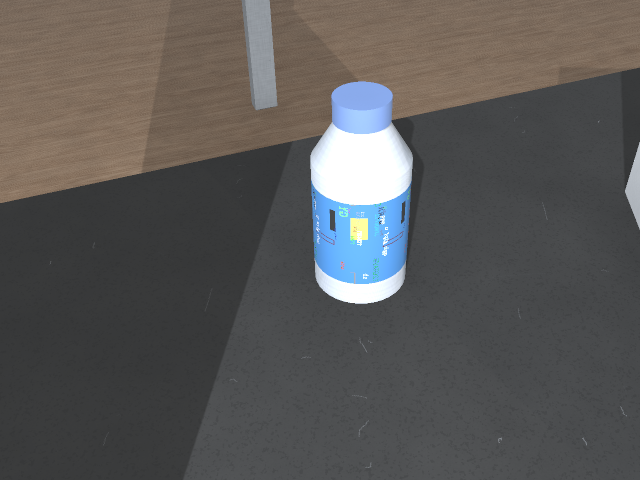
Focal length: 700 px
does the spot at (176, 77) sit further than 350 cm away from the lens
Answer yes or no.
No
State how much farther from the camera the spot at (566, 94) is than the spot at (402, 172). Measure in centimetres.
22.9 cm
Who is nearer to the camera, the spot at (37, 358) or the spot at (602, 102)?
The spot at (37, 358)
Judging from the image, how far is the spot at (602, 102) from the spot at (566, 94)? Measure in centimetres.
2.9 cm
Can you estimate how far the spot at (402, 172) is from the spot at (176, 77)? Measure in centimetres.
192.8 cm
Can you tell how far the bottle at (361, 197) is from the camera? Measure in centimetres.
34.9 cm
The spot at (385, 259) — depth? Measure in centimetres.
37.8 cm
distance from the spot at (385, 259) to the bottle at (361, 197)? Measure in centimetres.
4.6 cm
